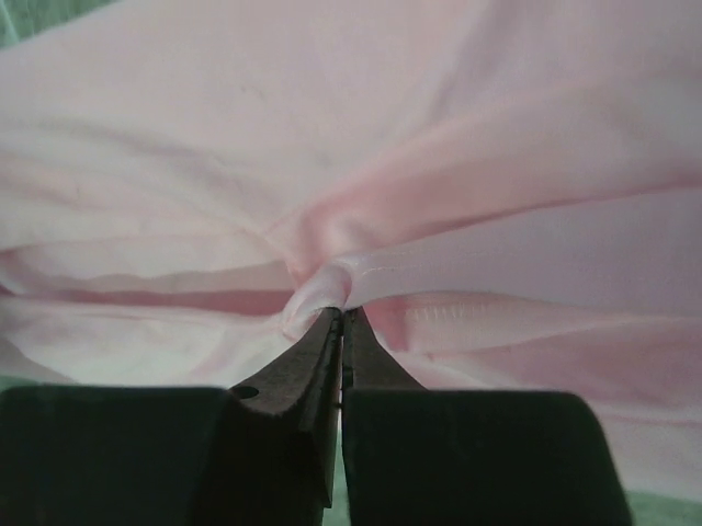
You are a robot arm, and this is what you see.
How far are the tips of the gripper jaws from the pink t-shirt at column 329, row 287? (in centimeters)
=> 4.0 centimeters
